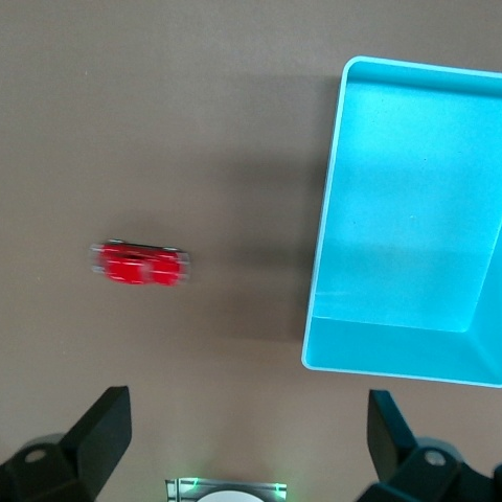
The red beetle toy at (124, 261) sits 498 millimetres from the camera.
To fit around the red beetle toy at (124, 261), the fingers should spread 49 millimetres.
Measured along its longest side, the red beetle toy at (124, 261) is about 124 millimetres.
